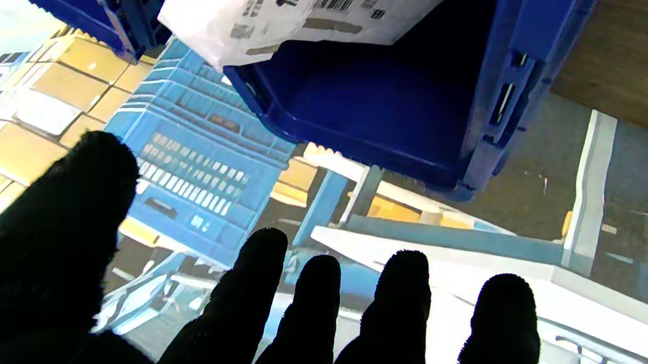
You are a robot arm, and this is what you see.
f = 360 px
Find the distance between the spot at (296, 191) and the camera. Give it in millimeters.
about 338 millimeters
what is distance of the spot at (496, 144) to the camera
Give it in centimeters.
about 20.1 centimeters
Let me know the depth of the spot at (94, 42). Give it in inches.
about 16.3 inches
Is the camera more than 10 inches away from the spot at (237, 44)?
no
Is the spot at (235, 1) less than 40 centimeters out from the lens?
yes
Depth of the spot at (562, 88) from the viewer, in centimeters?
about 34.4 centimeters
